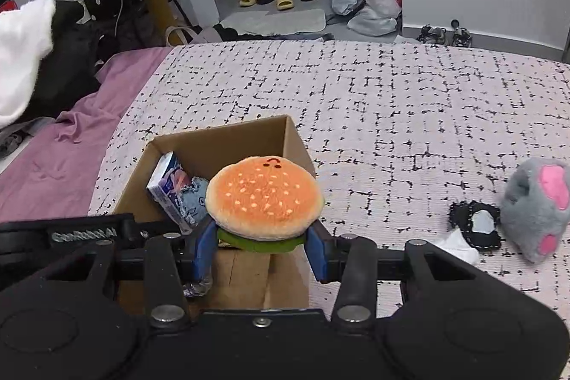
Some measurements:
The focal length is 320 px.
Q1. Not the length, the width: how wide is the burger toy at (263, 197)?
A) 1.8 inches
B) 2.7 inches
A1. A

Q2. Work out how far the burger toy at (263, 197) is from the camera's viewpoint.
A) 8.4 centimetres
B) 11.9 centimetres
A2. B

